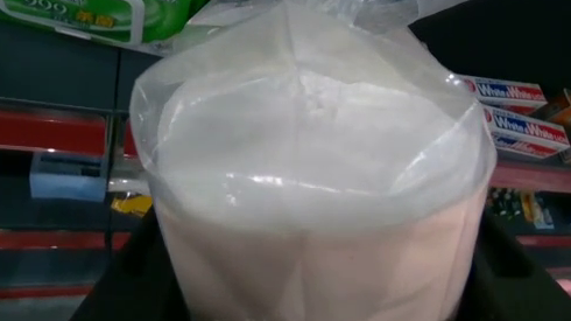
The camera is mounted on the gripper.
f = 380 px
Weighing the spot at (30, 287) against the spot at (531, 215) for camera distance, the nearer is the spot at (30, 287).
Weighing the spot at (551, 168) against the spot at (61, 76) for camera distance, the nearer is the spot at (61, 76).
Weighing the spot at (487, 86) against the spot at (85, 71) for camera distance, the nearer is the spot at (85, 71).
